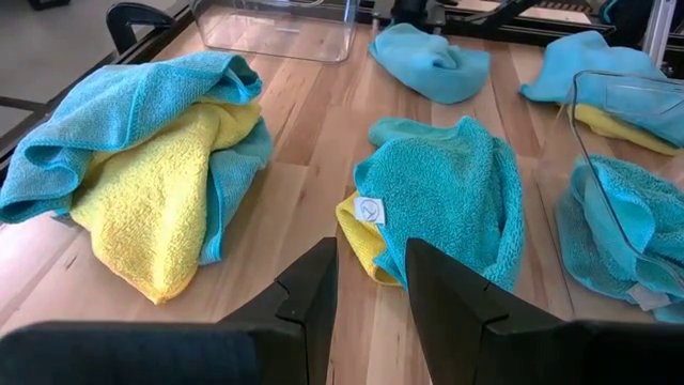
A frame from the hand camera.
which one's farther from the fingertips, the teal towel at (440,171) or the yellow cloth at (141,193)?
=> yellow cloth
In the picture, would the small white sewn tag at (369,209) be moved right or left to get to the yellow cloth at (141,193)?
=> left
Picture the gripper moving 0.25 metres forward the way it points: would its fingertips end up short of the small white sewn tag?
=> no
